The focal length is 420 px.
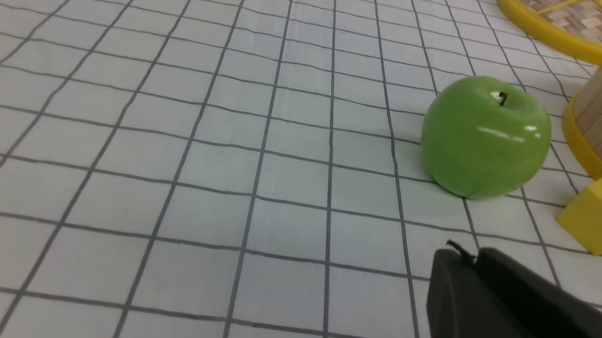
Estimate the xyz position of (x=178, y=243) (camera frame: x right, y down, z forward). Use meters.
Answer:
(-0.068, 0.038, 0.232)

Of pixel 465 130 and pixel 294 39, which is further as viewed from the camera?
pixel 294 39

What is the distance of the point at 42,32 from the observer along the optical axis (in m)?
0.34

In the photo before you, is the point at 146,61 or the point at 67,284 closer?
the point at 67,284

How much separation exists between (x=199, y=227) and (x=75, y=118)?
0.397ft

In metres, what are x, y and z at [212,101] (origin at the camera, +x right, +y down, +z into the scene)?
(-0.068, -0.055, 0.320)

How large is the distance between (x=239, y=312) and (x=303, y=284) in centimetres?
3.8

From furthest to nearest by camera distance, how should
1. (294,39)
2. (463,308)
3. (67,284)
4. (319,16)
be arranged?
(319,16) > (294,39) > (67,284) > (463,308)

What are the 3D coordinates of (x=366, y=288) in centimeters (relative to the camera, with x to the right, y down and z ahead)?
(3.5, 6.3, 23.5)

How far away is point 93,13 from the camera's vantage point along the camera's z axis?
37.0 cm

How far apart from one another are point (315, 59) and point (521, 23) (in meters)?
0.30

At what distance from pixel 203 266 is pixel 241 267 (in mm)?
20

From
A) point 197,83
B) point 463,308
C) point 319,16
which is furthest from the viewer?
point 319,16

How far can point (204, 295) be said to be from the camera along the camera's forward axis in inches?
8.47

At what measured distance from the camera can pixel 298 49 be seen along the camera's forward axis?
39.6 centimetres

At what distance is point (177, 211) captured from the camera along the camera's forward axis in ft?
0.81

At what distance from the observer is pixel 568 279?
0.875 feet

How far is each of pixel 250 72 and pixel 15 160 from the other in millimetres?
181

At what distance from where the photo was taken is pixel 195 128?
296mm

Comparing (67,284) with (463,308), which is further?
(67,284)

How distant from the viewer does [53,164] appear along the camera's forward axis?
25.3 cm

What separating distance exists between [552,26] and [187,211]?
1.592ft

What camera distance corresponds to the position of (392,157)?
0.32m
